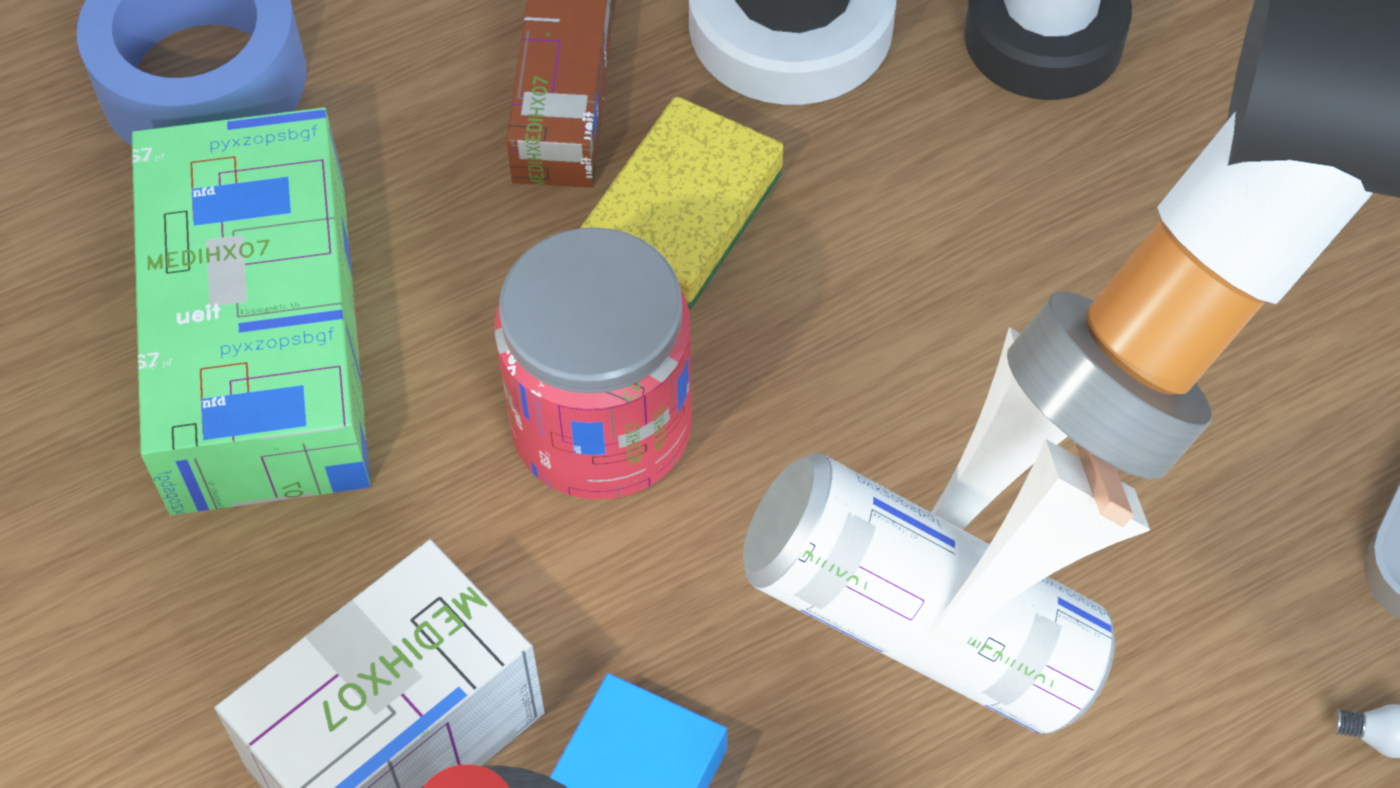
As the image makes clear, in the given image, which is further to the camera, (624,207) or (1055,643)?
(624,207)

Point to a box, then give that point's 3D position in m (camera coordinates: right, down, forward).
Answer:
(389, 687), at (-0.131, 0.124, 0.906)

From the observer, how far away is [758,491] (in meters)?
1.040

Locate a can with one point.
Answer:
(907, 584)

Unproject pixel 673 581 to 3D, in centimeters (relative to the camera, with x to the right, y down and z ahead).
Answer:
(-1.3, 8.9, 101.6)

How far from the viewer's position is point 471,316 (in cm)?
109.2

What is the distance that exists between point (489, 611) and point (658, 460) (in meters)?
0.135

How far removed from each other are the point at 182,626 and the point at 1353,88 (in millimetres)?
599

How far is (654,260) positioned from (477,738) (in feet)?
0.744

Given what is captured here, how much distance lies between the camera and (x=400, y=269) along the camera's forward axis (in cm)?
110.6

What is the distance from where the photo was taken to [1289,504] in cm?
103.5

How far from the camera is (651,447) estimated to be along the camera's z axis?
1005 mm

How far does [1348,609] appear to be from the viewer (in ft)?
3.305

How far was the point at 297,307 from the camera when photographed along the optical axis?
3.347 feet

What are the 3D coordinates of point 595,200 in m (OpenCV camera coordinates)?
(-0.055, -0.102, 1.128)

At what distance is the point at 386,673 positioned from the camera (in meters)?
0.909

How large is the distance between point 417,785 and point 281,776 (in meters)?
0.067

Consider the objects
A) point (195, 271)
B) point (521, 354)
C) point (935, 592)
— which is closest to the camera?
point (935, 592)

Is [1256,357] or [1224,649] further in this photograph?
[1256,357]
